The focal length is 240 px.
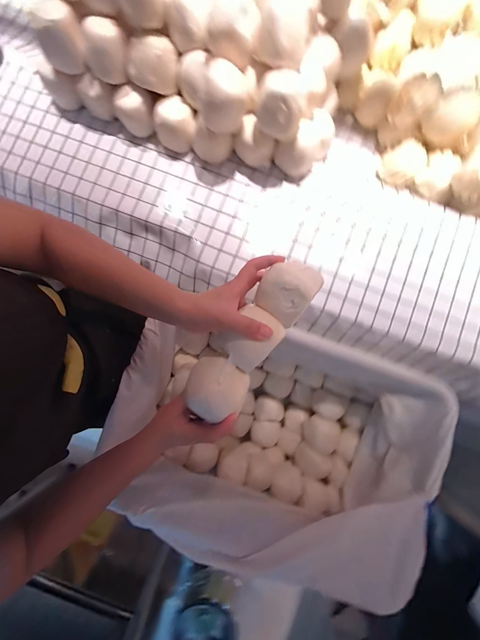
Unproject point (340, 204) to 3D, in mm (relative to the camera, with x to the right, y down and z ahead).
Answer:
(224, -255, 542)

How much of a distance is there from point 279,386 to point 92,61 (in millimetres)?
864

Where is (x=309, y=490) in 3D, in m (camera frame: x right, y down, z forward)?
(0.175, 0.430, 0.603)

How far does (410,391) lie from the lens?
0.477m

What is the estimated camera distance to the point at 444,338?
50.2cm

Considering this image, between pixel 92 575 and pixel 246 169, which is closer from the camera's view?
pixel 246 169

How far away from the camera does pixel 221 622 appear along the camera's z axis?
1.046 meters

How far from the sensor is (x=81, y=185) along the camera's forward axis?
0.560 metres

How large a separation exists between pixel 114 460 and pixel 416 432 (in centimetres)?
55.4

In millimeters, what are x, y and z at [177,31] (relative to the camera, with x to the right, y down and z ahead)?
(-113, -520, 440)

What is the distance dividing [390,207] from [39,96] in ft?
2.879

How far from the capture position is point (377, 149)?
0.607m

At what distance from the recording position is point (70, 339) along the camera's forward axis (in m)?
0.327

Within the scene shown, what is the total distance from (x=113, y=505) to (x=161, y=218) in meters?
0.569

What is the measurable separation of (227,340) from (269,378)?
46.6 centimetres

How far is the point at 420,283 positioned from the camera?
0.517 m

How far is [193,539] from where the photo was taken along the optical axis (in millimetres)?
426

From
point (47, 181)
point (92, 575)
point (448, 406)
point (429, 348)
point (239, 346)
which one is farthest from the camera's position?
point (92, 575)

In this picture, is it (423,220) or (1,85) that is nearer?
(423,220)

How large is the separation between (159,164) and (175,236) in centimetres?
18.0

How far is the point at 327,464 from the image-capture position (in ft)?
1.950

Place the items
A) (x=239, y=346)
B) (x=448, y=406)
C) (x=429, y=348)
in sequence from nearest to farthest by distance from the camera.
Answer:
(x=239, y=346)
(x=448, y=406)
(x=429, y=348)

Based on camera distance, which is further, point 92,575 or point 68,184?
point 92,575
